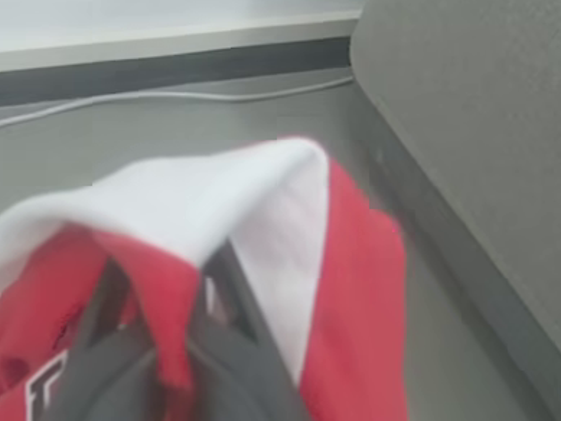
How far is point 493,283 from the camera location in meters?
0.55

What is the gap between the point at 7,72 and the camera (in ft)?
2.15

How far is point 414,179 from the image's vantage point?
0.62 m

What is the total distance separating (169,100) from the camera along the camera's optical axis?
0.75 meters

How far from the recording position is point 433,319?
25.31 inches

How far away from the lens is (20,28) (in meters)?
0.64

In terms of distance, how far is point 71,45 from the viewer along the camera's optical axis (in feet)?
2.19

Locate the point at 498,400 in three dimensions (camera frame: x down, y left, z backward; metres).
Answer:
(0.154, -0.176, -0.605)

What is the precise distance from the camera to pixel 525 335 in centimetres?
53.3

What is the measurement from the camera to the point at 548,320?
49.9 centimetres

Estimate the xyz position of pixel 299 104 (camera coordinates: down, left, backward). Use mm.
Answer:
(-120, -21, -799)

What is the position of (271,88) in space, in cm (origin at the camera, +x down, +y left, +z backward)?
(-13.9, 1.0, -80.3)
